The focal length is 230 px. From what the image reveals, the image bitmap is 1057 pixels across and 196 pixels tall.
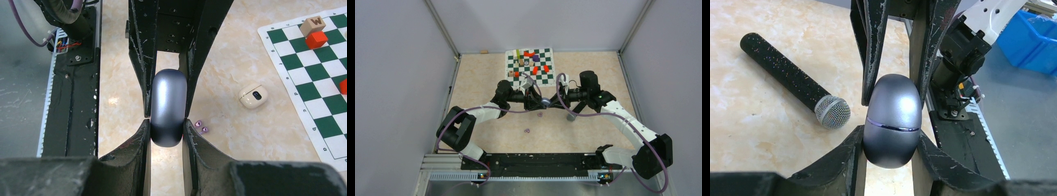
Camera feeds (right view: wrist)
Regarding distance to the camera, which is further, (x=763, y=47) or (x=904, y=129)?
(x=763, y=47)

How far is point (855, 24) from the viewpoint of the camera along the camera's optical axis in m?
0.172

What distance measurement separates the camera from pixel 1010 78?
0.646 m

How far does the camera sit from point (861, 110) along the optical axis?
0.414 metres

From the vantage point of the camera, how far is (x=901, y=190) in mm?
337

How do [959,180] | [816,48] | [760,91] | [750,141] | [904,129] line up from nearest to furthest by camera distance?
[959,180] → [904,129] → [750,141] → [760,91] → [816,48]

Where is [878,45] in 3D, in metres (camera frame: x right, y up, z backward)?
(-0.003, 0.029, -0.130)

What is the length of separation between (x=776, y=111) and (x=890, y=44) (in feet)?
1.061

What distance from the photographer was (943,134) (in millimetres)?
433

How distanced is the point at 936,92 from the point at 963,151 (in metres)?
0.136

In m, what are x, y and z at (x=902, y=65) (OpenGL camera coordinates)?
(0.044, 0.077, -0.538)

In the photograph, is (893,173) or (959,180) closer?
(959,180)

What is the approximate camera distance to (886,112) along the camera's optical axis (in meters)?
0.109

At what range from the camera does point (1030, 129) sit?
0.520 meters

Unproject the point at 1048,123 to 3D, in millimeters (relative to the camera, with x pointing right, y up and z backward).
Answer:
(409, -64, -558)

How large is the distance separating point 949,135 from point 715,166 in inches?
14.43

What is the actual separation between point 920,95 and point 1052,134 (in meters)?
0.558

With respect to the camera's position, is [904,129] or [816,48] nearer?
[904,129]

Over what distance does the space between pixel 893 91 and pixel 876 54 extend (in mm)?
29

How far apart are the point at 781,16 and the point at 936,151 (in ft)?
1.735

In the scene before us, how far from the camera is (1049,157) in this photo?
47.9 cm

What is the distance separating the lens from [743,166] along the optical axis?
29.4 centimetres

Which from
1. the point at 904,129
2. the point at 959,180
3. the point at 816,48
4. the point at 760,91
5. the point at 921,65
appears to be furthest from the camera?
the point at 816,48
